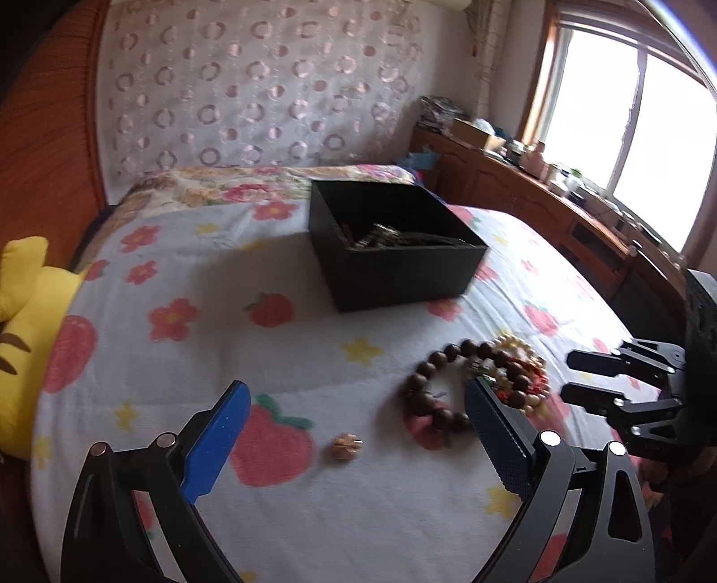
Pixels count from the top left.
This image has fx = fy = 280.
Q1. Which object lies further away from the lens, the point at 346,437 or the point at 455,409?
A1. That's the point at 455,409.

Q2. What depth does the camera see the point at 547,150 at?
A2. Its depth is about 120.7 cm.

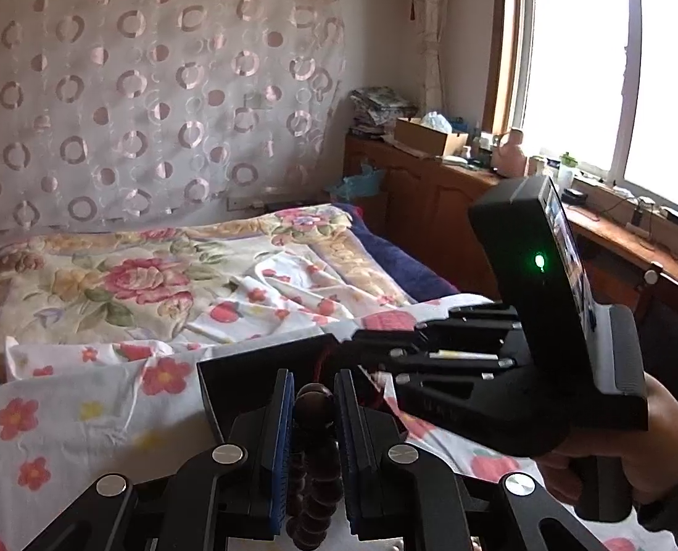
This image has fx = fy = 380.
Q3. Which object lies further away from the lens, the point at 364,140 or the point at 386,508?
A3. That's the point at 364,140.

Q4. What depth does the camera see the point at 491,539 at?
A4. Its depth is about 6.1 cm.

